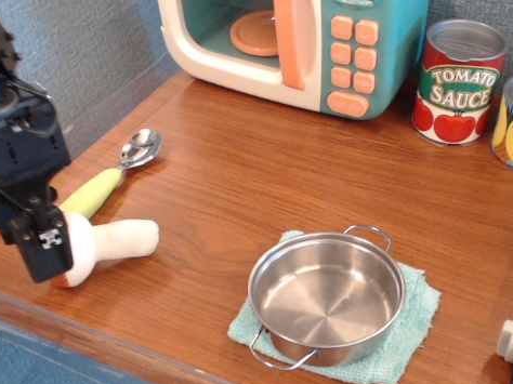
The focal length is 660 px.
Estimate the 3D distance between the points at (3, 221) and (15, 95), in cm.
9.8
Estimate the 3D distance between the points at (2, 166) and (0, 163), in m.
0.002
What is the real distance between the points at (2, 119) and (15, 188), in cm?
4.0
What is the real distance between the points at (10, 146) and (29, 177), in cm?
2.1
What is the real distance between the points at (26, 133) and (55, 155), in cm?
2.2
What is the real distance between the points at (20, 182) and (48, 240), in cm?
4.0
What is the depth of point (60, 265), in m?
0.417
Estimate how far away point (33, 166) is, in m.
0.395
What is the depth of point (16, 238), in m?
0.383
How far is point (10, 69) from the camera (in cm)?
37.0
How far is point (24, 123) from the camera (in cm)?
38.1
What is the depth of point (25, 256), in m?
0.392
